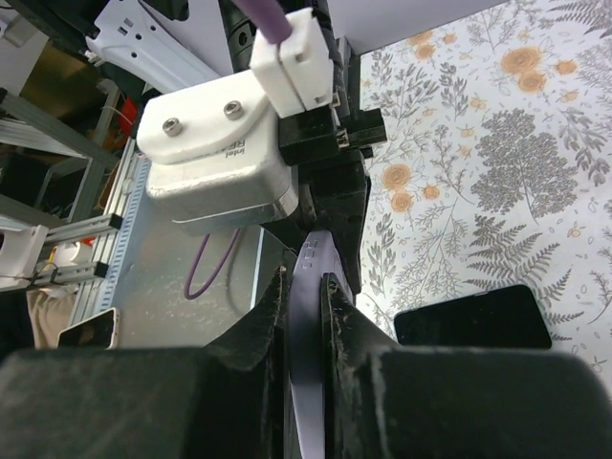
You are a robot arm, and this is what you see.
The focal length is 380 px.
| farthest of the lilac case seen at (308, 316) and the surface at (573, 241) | surface at (573, 241) |
